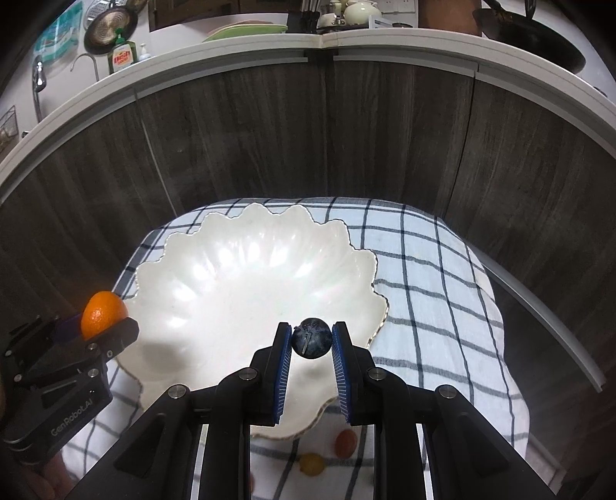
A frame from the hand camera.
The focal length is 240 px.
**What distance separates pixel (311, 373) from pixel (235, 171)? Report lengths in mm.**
approximately 480 mm

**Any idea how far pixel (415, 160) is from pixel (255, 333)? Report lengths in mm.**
approximately 431 mm

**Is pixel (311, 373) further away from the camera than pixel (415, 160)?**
no

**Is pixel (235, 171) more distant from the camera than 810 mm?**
no

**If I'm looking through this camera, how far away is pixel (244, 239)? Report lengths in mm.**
approximately 315 mm

